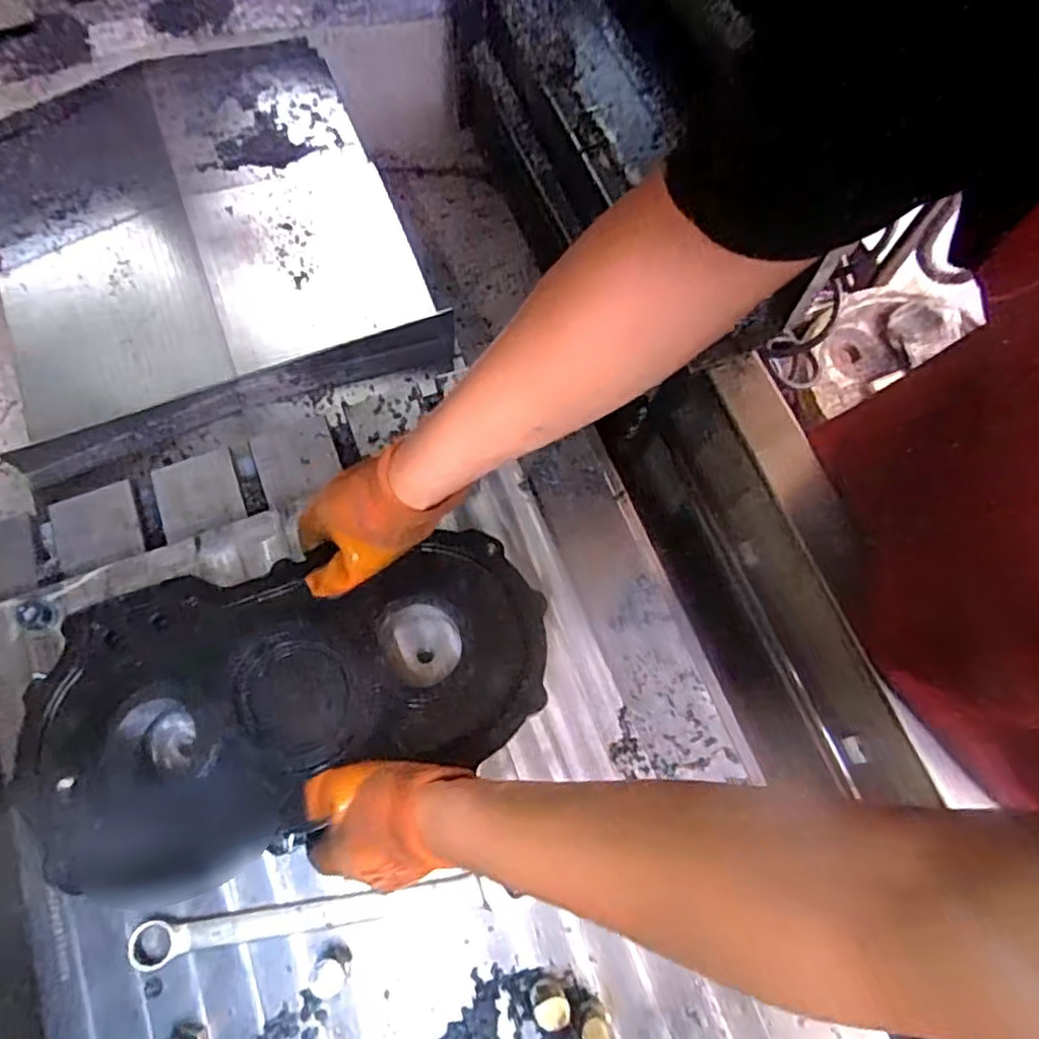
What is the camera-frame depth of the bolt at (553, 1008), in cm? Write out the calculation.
Edge pixels: (550, 977), (550, 1033)
True size parallel to the image plane ≈ 4.0 cm
Size in the image = 1033 - 977 = 56 px
Focal length ≈ 690 px
Distance = focal length · true size / size in the image = 690 · 4.0 / 56 = 49.3 cm
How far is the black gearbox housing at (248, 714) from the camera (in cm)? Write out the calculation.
Edge pixels: (15, 800), (542, 593)
True size parallel to the image plane ≈ 45.9 cm
Size in the image = √((542 - 15)² + (800 - 593)²) = 566 px
Distance = focal length · true size / size in the image = 690 · 45.9 / 566 = 56.0 cm
